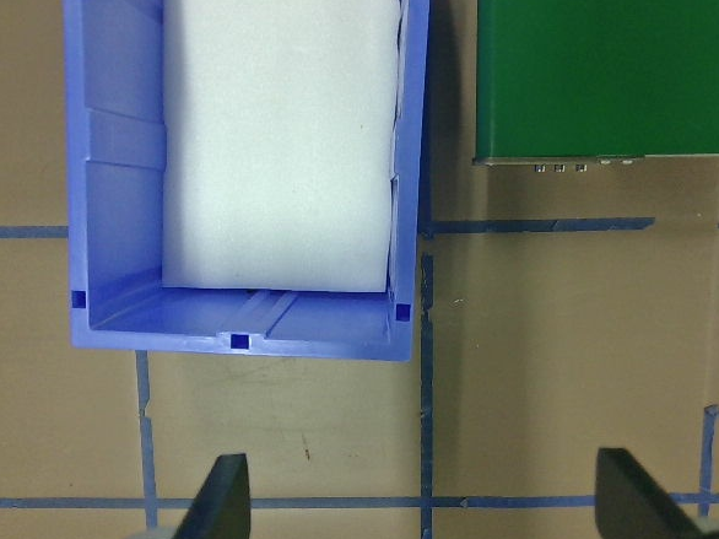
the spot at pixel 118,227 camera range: 36.8 centimeters.
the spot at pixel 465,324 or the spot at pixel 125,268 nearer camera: The spot at pixel 125,268.
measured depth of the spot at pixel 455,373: 47.0 centimeters.
